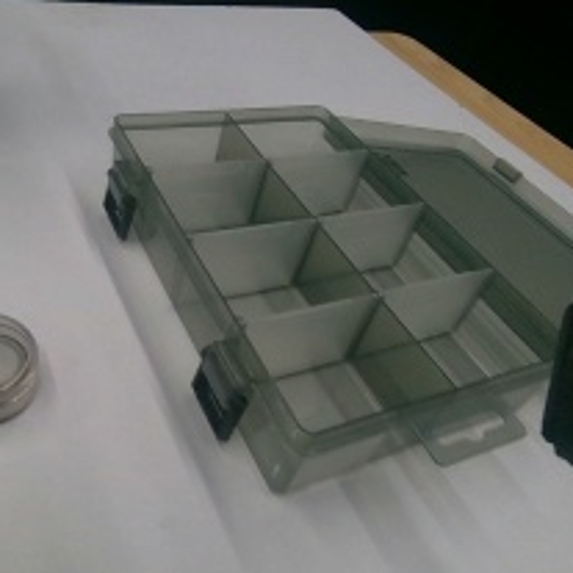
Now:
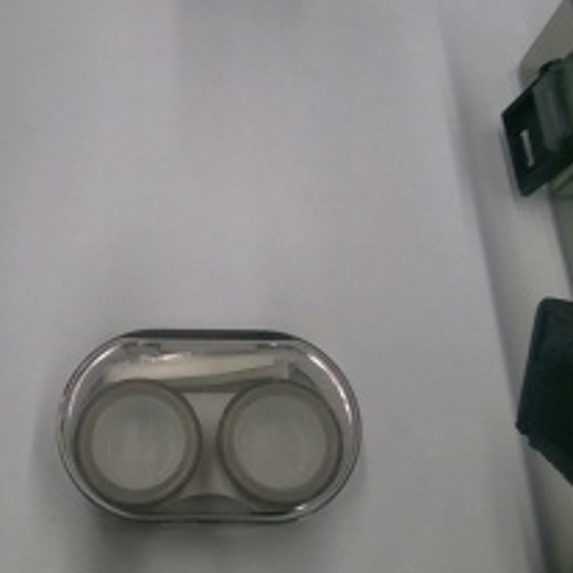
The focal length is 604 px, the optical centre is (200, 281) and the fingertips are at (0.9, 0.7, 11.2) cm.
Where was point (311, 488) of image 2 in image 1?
[10, 380]
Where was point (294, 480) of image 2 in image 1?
out of view
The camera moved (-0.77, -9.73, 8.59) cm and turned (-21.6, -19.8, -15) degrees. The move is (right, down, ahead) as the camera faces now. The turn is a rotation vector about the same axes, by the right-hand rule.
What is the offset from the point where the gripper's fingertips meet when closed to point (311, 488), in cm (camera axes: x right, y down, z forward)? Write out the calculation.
Same point in image 1: (10, 380)
Lens distortion: small
Without the rotation = (10, 380) rotated by (21.6, 19.8, 15) degrees = (235, 126)
Disparity in y = 126 - 488 = -362 px
Pixels from centre = 126 - 281 = -155 px
Depth = (focal length * move down - pixels from centre * move ahead) / disparity = (604 * (-9.73) - (-155) * 8.59) / (-362) = (-5876.92 - (-1331.45)) / (-362) = -4545.47 / (-362) = 12.6 cm
Right of the camera = (x - centre x) * depth / focal length = (311 - 200) * 12.6 / 604 = 2.3 cm
Down from the camera = (y - centre y) * depth / focal length = (488 - 281) * 12.6 / 604 = 4.3 cm
Offset = (right, down, depth) - fingertips = (2.3, 4.3, 12.6) - (0.9, 0.7, 11.2) = (1.4, 3.6, 1.4) cm
If I closed now, would that point be between the fingertips? no
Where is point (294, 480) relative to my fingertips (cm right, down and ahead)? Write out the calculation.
Same point in image 1: out of view, so can't triangulate
Estimated depth ≈ 12.5 cm
Right of the camera = (x - centre x) * depth / focal length = (294 - 200) * 12.5 / 604 = 1.9 cm
Down from the camera = (y - centre y) * depth / focal length = (480 - 281) * 12.5 / 604 = 4.1 cm
Offset = (right, down, depth) - fingertips = (1.9, 4.1, 12.5) - (0.9, 0.7, 11.2) = (1.0, 3.4, 1.3) cm
If I closed now, would that point be between the fingertips? no
